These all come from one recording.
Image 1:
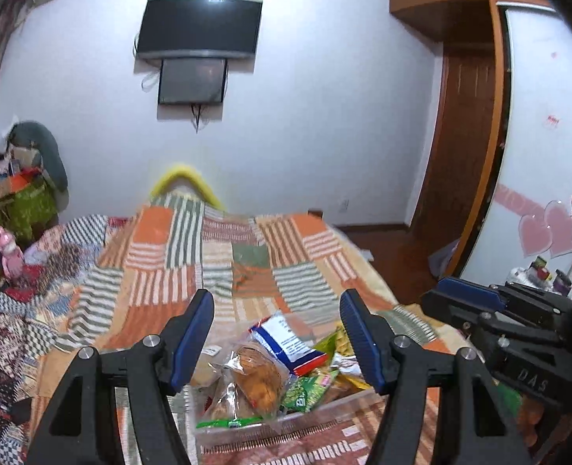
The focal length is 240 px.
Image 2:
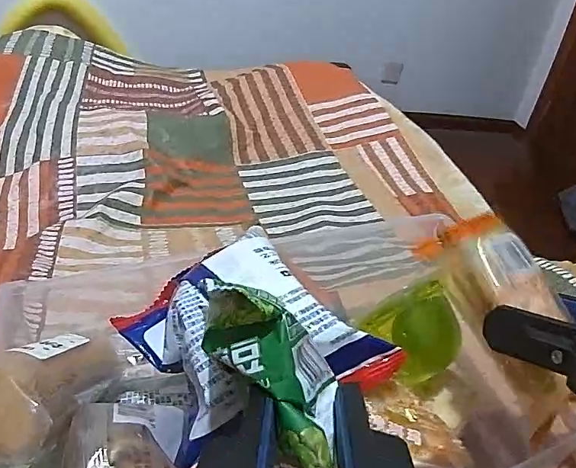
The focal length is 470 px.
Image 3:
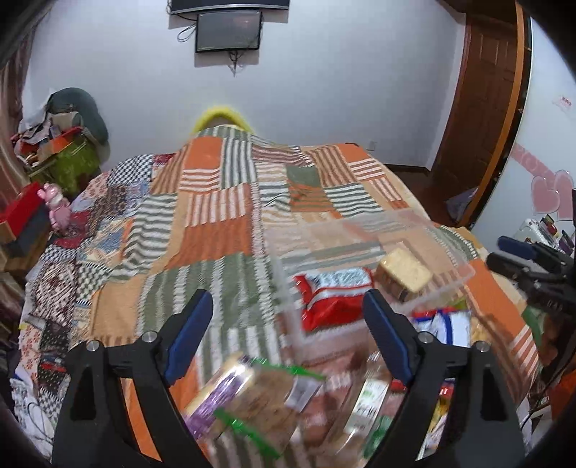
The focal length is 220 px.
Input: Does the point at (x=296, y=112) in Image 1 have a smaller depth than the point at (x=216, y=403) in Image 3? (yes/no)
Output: No.
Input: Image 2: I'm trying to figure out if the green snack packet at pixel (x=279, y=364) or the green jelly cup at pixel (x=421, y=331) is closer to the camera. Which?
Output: The green snack packet.
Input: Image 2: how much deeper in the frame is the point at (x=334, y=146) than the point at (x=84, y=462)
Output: 0.461 meters.
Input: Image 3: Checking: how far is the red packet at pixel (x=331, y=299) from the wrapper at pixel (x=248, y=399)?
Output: 0.147 meters.
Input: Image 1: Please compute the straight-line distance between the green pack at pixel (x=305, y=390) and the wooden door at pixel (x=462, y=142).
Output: 2.181 meters.
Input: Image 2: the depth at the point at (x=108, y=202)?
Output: 0.432 meters.
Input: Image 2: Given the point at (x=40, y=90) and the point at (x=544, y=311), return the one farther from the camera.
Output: The point at (x=40, y=90).
